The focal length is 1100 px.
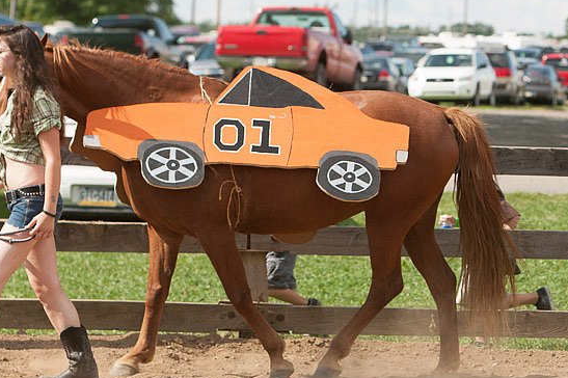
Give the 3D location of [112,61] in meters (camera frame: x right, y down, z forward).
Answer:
(-0.95, -0.70, 6.05)

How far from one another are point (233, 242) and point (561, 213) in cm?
804

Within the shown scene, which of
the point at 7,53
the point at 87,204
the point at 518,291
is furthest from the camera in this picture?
the point at 87,204

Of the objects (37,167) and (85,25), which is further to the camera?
(85,25)

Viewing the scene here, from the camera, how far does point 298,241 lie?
6.55 m

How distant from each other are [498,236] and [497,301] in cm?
38

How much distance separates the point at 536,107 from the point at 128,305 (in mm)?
33089

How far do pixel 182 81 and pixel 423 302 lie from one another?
10.6ft

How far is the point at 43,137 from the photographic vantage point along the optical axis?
17.8 ft

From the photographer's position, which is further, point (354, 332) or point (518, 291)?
point (518, 291)

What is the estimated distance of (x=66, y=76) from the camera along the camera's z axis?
5939 millimetres

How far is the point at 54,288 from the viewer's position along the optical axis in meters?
5.80

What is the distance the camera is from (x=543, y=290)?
25.2ft

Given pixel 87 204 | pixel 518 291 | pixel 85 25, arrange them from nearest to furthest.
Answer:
pixel 518 291
pixel 87 204
pixel 85 25

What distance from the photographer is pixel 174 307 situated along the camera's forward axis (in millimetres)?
6939

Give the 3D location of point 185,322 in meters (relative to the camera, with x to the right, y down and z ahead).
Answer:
(-0.63, 0.85, 6.96)

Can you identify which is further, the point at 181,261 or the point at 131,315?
the point at 181,261

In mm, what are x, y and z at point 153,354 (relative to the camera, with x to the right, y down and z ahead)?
(-758, 959, 6361)

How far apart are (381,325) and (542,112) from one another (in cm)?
2830

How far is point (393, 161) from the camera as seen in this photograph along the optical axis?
5.94 meters

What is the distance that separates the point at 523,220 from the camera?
12.3 meters

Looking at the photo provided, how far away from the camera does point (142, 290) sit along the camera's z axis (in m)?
8.81

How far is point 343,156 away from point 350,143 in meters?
0.08
